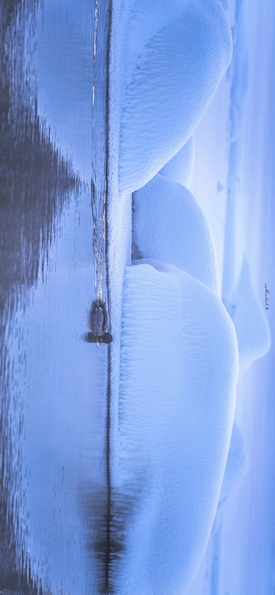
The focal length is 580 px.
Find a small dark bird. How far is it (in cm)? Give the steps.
Position in the image: (99, 324)
Edge pixels: (98, 344), (99, 299)
Size in pixels = √((99 - 98)² + (344 - 299)²) = 45 px
Physical size ≈ 25.0 cm
Depth = focal length · physical size / size in pixels = 580 · 25.0 / 45 = 322.2 cm
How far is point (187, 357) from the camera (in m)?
3.944
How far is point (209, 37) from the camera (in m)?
3.583
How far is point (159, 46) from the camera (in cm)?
336.6
